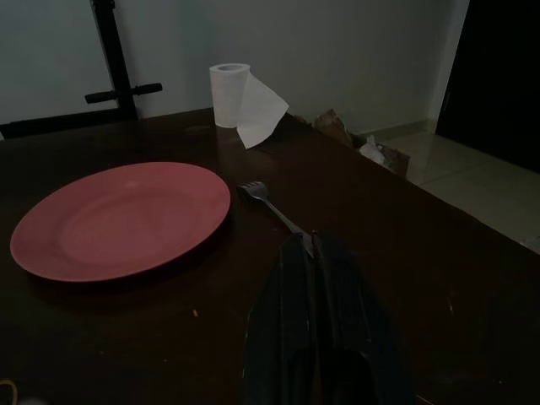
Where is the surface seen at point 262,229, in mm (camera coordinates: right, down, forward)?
(-7, 31, 350)

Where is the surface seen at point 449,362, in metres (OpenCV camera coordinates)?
(0.116, 0.106, 0.222)

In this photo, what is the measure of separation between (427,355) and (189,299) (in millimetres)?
173

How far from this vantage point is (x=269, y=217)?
36.8cm

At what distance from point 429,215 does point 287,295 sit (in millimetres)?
335

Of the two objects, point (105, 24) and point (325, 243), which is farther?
point (105, 24)

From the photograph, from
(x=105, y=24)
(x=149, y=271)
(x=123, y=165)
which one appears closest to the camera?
(x=149, y=271)

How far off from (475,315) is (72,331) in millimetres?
292

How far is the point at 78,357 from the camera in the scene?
23.0 cm

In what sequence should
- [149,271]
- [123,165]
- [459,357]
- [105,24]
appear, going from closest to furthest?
[459,357] < [149,271] < [123,165] < [105,24]

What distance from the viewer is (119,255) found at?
0.315 meters

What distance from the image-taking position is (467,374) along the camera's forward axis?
0.705 ft

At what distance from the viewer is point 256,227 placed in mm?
351

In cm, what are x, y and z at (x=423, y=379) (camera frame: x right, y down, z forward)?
(9.4, 11.2, 21.2)

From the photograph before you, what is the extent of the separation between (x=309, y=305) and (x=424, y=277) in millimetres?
251

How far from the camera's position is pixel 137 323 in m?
0.252

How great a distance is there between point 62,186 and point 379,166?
0.414m

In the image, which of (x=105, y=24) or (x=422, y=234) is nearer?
(x=422, y=234)

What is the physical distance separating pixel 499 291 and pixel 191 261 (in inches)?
10.03

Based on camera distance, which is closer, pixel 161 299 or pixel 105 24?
pixel 161 299

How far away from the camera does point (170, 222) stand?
0.358 m

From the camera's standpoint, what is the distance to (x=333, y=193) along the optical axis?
40.9 cm

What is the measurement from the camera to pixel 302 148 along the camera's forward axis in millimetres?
532
